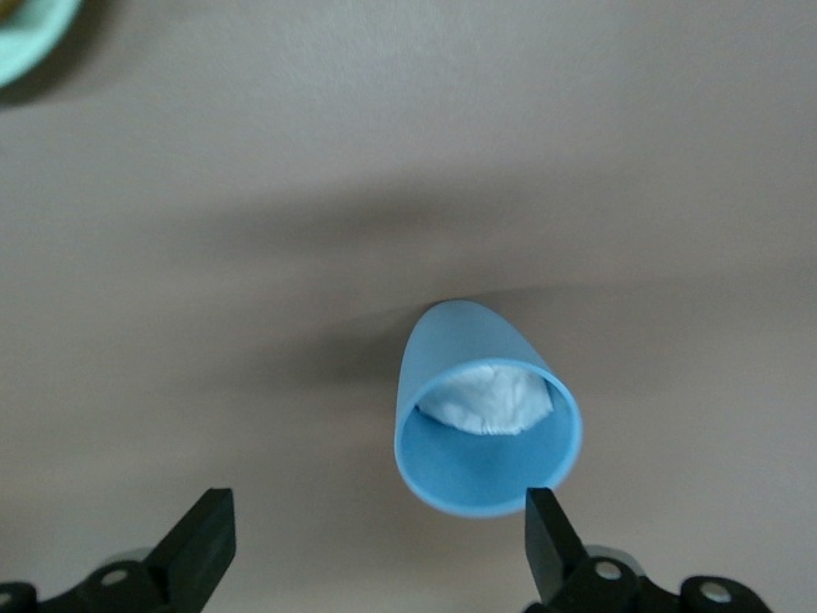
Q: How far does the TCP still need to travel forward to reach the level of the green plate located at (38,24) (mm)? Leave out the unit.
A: 71
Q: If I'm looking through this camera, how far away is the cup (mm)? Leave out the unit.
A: 243
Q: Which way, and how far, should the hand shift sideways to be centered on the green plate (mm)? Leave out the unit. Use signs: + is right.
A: -156
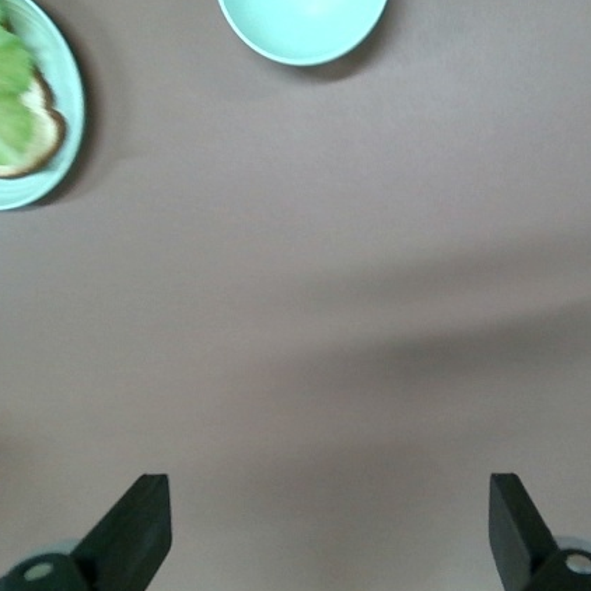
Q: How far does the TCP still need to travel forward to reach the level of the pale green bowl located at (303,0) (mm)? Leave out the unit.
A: 302
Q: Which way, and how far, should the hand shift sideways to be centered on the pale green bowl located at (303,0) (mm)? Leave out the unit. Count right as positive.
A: -41
